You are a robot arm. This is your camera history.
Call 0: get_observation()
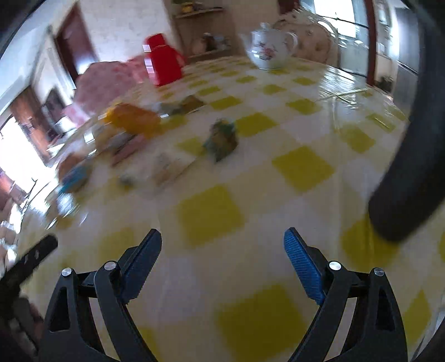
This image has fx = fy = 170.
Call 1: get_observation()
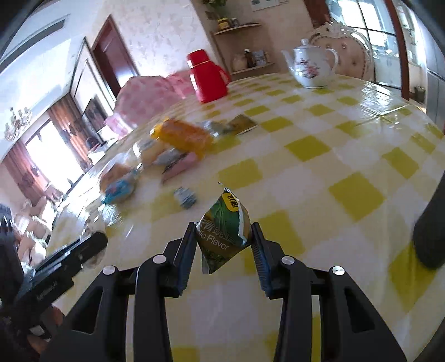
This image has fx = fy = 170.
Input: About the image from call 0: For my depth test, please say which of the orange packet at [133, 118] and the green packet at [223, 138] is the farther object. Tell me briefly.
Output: the orange packet
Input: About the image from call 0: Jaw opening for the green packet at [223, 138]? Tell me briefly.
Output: Approximately 4.2 cm.
